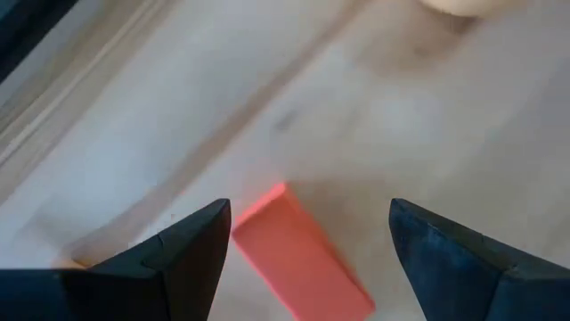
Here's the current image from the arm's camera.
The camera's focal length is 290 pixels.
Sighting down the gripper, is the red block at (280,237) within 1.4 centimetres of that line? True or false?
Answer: False
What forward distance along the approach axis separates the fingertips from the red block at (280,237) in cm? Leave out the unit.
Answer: 1.6
